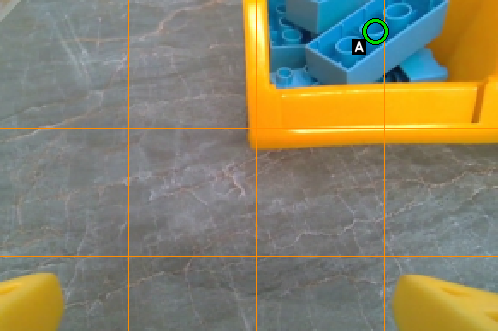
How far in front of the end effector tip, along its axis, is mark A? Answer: 0.124 meters.
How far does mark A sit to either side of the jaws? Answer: I'd say 0.079 meters right.
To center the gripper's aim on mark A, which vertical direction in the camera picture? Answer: It's up.
